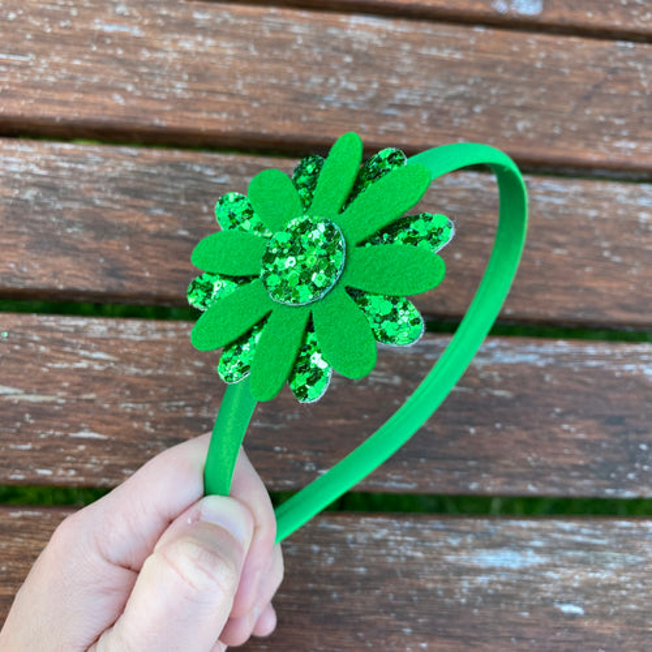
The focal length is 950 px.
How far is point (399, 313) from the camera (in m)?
0.256
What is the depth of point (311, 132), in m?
0.358
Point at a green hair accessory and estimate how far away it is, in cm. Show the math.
Pixel: (337, 294)
Opposite edges: (207, 493), (454, 145)
Apparent span = sqrt((454 - 207)^2 + (493 - 145)^2) = 427 px
True span ≈ 11.8 cm
Depth = focal length * true span / apparent span = 950 * 11.8 / 427 = 26.3 cm
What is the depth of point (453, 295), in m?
0.361
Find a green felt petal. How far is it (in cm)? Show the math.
Pixel: (393, 270)
Opposite edges: (344, 269), (445, 270)
Apparent span = sqrt((445 - 344)^2 + (270 - 269)^2) = 101 px
True span ≈ 2.7 cm
Depth = focal length * true span / apparent span = 950 * 2.7 / 101 = 25.4 cm
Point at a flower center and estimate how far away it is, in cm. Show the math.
Pixel: (303, 261)
Opposite edges: (274, 300), (331, 222)
Apparent span = sqrt((331 - 274)^2 + (300 - 222)^2) = 97 px
True span ≈ 2.6 cm
Depth = focal length * true span / apparent span = 950 * 2.6 / 97 = 25.5 cm
